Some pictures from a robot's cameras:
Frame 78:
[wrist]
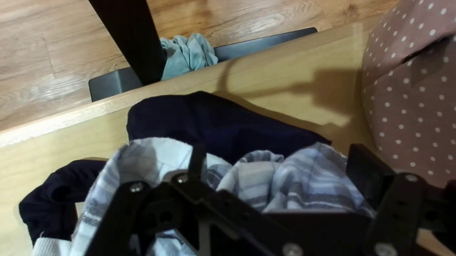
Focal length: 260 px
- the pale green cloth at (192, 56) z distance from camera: 61 centimeters
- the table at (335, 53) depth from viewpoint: 34 centimeters
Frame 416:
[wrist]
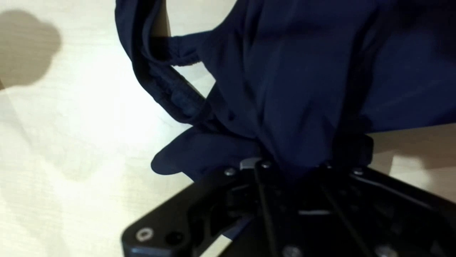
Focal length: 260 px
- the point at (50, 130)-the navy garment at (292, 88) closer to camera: The navy garment at (292, 88)
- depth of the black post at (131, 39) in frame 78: 49 centimeters
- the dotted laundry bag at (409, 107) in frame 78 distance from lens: 25 centimeters
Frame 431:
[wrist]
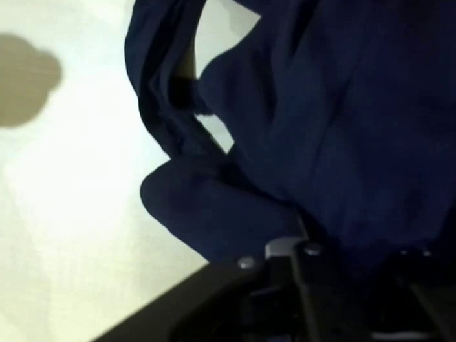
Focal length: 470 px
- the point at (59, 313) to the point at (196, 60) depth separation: 7 centimeters
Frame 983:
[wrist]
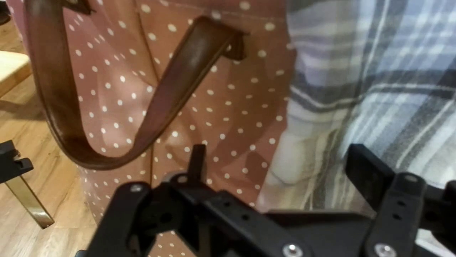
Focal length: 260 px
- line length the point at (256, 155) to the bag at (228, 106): 5 centimeters
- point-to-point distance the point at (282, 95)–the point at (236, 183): 9 centimeters
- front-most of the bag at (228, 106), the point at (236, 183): The bag at (228, 106)
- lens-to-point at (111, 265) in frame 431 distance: 38 centimeters
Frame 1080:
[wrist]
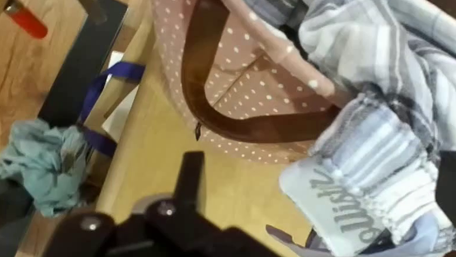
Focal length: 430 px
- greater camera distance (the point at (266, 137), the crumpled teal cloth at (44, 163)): The crumpled teal cloth at (44, 163)
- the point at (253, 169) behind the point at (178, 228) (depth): 56 centimeters
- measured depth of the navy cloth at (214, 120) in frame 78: 24 centimeters
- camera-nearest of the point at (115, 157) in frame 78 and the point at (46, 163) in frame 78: The point at (115, 157) in frame 78
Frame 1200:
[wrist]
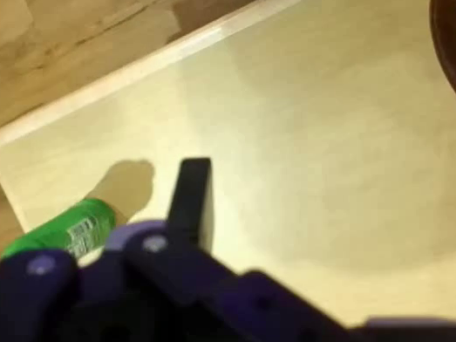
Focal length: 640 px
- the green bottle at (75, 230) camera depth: 80 centimeters
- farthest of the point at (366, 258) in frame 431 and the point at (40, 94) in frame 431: The point at (40, 94) in frame 431
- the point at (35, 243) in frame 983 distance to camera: 84 centimeters
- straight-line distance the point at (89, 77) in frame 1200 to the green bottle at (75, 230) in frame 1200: 67 centimeters
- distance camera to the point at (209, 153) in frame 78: 23 centimeters
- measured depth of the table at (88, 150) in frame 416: 27 centimeters
